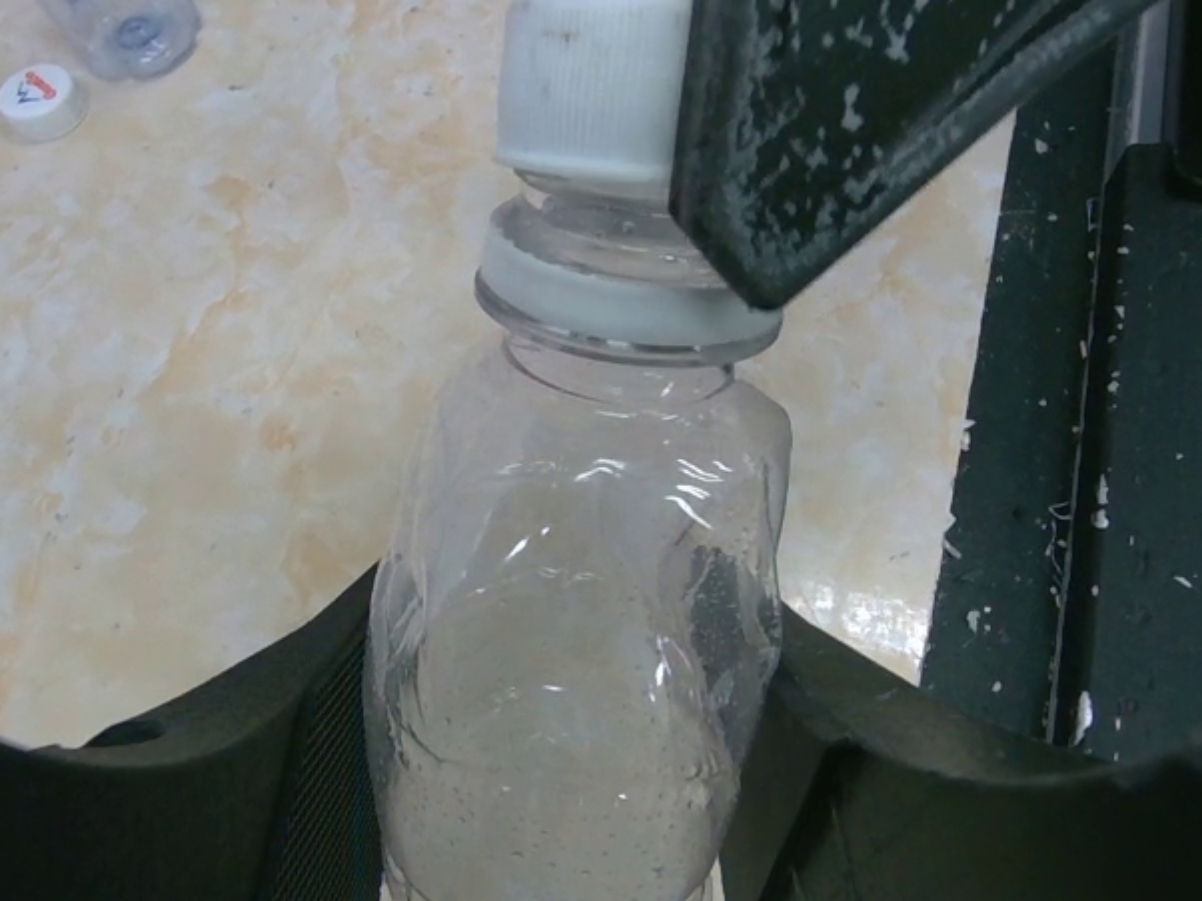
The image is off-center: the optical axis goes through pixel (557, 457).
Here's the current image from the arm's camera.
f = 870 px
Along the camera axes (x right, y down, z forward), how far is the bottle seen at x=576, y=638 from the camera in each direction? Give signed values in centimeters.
(0.2, 1.8, 8.8)
